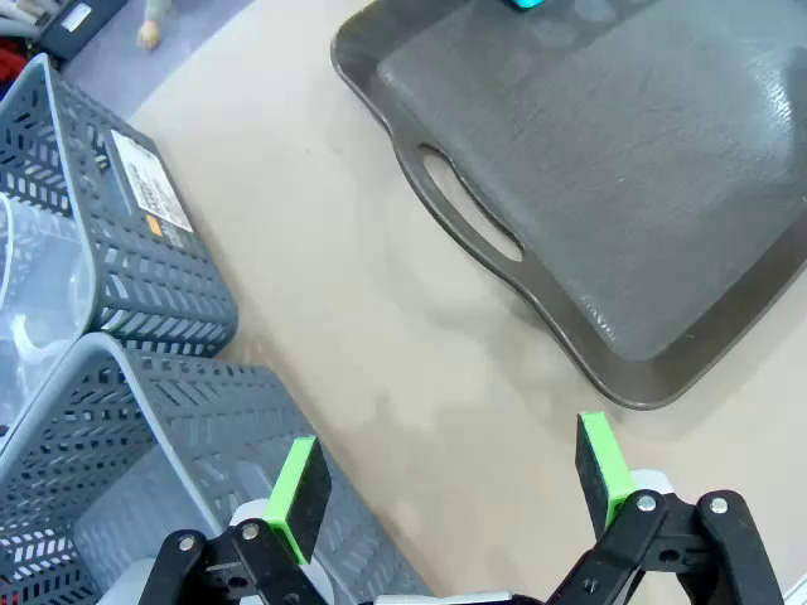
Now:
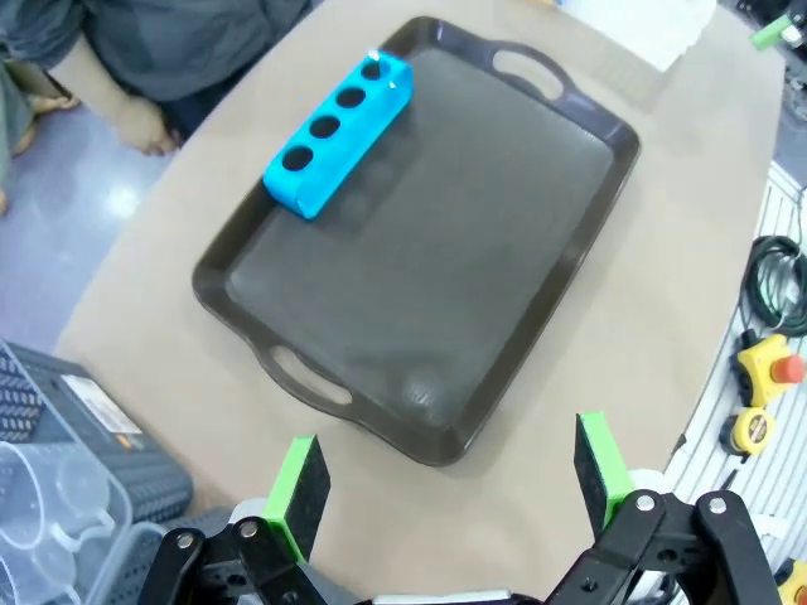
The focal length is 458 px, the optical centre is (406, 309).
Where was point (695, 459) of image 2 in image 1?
out of view
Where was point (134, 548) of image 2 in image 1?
[80, 374]
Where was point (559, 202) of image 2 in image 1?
out of view
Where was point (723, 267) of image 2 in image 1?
out of view
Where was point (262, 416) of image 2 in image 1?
[373, 250]
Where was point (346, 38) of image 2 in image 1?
out of view
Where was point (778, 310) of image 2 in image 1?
out of view
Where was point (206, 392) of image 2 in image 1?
[301, 197]
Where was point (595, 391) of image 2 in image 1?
out of view
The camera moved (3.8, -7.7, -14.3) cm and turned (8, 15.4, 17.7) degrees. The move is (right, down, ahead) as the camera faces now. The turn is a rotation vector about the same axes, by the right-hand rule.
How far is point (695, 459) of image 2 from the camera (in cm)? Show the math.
In image 1: out of view, so can't triangulate
Depth ≈ 50.2 cm
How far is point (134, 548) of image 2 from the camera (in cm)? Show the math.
In image 1: (80, 374)
Lens distortion: too large to triangulate
Depth ≈ 25.7 cm
